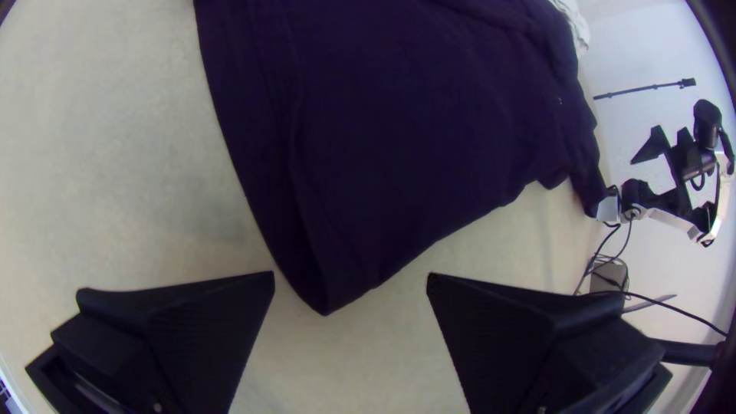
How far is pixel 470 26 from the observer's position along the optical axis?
0.20m

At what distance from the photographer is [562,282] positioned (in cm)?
28.9

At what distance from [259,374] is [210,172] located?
0.378 feet

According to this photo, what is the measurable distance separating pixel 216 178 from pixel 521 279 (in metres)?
0.28

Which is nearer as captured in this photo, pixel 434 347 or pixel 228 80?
pixel 228 80

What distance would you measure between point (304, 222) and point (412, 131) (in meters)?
0.09

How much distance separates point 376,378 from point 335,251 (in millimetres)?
99

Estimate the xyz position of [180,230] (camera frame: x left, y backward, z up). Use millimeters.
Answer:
(84, -112, -9)

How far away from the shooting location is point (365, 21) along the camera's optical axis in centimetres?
15.4

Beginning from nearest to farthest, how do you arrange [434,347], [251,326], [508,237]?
[251,326], [434,347], [508,237]

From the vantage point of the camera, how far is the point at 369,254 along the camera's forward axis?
14.8 cm

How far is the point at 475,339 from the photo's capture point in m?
0.07

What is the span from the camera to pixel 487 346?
0.206 ft

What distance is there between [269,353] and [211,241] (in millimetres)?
70

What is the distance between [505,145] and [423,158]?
0.325 feet

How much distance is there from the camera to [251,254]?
0.13 metres

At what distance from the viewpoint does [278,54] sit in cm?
12.9

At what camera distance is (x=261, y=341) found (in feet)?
0.42

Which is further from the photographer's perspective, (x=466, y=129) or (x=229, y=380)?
(x=466, y=129)

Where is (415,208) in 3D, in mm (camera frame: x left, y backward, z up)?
(-40, -156, 2)

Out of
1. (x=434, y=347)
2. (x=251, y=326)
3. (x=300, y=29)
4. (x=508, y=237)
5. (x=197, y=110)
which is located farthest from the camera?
(x=508, y=237)

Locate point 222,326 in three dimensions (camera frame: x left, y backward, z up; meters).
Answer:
(0.037, -0.067, -0.034)

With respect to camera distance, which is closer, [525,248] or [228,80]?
[228,80]
